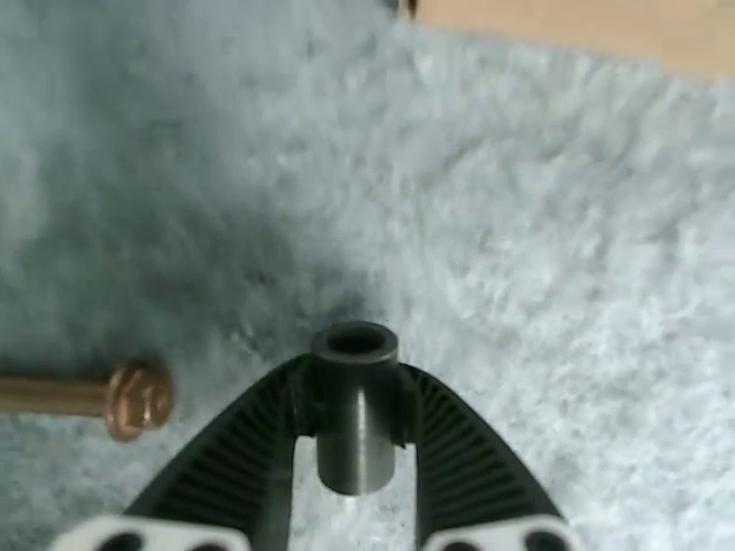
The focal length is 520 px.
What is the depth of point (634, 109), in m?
0.129
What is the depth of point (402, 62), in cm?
12.7
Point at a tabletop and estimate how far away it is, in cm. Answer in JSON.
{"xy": [551, 230], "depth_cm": 13.1}
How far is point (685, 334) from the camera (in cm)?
13.4
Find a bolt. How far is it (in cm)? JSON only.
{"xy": [80, 396], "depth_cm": 13.0}
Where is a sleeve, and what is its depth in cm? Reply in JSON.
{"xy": [357, 449], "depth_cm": 11.5}
